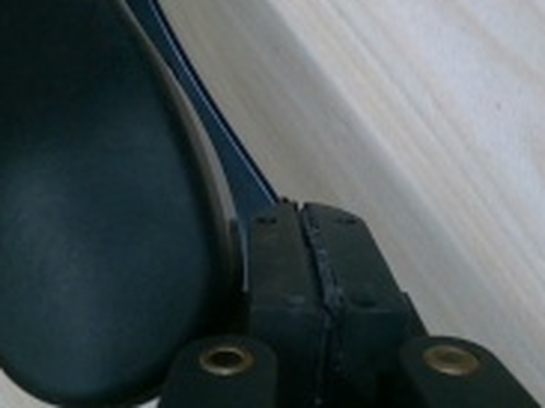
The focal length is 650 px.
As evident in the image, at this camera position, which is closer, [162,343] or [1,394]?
[162,343]

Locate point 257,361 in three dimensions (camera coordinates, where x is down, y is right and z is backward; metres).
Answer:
(0.017, -0.002, -0.071)

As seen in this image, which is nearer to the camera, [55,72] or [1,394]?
[55,72]

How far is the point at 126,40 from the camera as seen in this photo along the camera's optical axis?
0.089 meters

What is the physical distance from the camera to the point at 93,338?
0.263ft

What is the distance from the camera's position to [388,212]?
18.4 cm

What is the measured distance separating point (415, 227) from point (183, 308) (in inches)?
4.48

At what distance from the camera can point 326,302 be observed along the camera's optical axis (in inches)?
3.21

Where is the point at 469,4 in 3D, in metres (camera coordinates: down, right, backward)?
(-0.060, 0.058, -0.197)

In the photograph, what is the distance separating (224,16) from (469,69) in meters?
0.077

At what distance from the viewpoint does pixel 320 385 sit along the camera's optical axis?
8.0 centimetres

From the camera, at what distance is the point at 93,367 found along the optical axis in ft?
0.263

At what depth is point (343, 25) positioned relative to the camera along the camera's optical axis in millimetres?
202

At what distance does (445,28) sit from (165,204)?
0.141 meters

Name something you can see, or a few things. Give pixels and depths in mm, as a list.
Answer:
- stapler handle (46, 159): 84 mm

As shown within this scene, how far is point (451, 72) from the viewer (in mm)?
192

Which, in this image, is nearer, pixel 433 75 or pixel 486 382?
pixel 486 382

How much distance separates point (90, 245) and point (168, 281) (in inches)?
0.43
